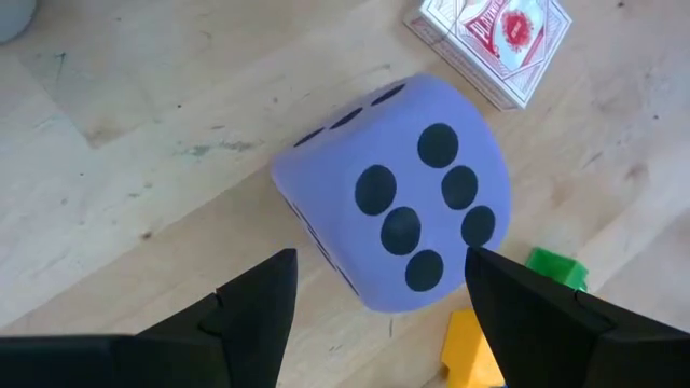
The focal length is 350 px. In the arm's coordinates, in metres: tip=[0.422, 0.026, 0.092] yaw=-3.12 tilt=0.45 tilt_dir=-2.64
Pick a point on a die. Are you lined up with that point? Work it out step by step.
Die: at (404, 216)
Where the gripper would land: (363, 248)
Offset right in the picture ≈ 0.016 m
Offset up in the picture ≈ 0.011 m
Picture right, in the arm's axes = (cos(yaw), sin(yaw)) = (cos(-3.12), sin(-3.12)) = (-1.000, -0.022)
Picture up, in the arm's axes = (-sin(yaw), cos(yaw)) = (0.022, -1.000)
Move = offset right * picture right + offset up * picture up = 0.016 * (-1.000, -0.022) + 0.011 * (0.022, -1.000) = (-0.016, -0.011) m
Target = tip + move = (0.422, 0.026) + (-0.016, -0.011) = (0.406, 0.015) m
Length of the move = sqrt((-0.016)^2 + (-0.011)^2) = 0.019 m
Lined up (within 0.02 m)? 0.019 < 0.02, so yes
